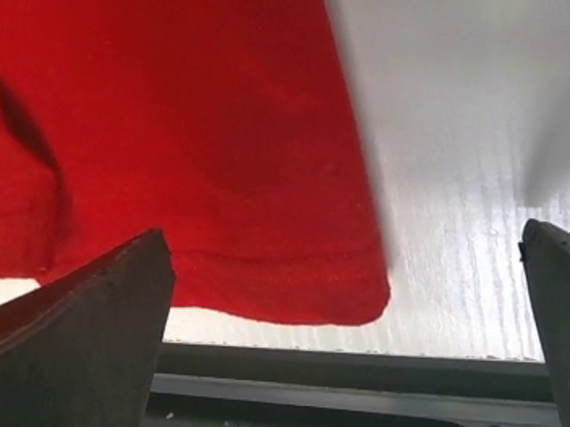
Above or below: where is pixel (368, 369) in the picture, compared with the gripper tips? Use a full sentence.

Pixel (368, 369) appears below the gripper tips in the picture.

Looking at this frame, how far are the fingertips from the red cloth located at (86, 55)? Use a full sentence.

The Euclidean distance from the gripper fingertips to the red cloth located at (86, 55) is 3 in.

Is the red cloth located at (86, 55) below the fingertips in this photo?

No.

